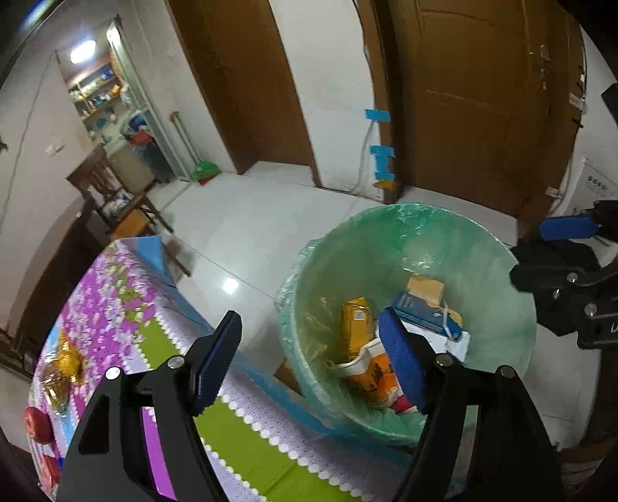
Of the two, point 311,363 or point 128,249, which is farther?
point 128,249

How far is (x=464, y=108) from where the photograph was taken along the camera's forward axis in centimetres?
82.8

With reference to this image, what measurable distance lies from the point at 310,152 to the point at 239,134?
34.23 inches

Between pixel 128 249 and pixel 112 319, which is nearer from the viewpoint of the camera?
pixel 112 319

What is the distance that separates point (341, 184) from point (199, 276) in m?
1.089

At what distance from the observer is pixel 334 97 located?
3.384 ft

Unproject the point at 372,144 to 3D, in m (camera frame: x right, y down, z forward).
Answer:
(0.328, -0.603, 1.138)

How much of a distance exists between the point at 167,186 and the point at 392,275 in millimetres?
2970

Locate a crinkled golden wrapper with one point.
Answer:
(62, 367)

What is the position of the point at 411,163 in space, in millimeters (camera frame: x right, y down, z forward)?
(613, -582, 1292)

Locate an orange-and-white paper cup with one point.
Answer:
(371, 371)

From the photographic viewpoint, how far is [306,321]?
0.769 ft

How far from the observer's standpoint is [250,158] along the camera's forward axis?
6.769 feet

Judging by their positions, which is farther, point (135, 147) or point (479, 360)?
point (135, 147)

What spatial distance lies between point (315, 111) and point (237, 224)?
0.914 meters

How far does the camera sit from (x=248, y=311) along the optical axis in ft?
3.789

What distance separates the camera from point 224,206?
70.61 inches

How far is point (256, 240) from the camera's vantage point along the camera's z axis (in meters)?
1.456

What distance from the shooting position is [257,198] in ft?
5.702
